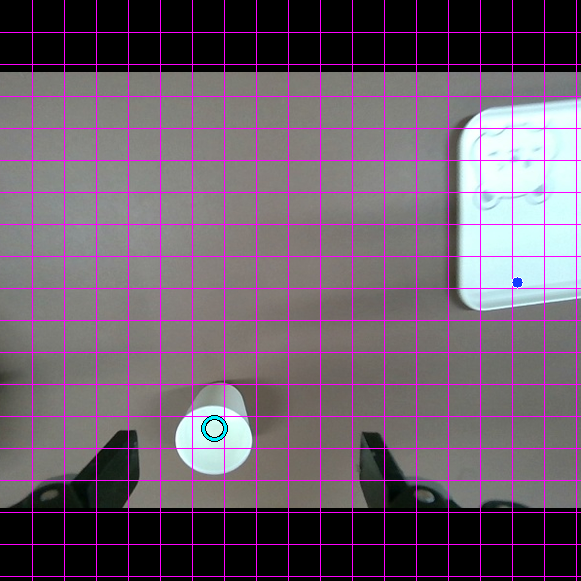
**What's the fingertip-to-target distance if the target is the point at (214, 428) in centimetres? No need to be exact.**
24

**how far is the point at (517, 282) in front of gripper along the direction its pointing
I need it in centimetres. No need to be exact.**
29

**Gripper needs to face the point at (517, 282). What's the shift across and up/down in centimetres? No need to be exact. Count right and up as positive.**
[30, 7]

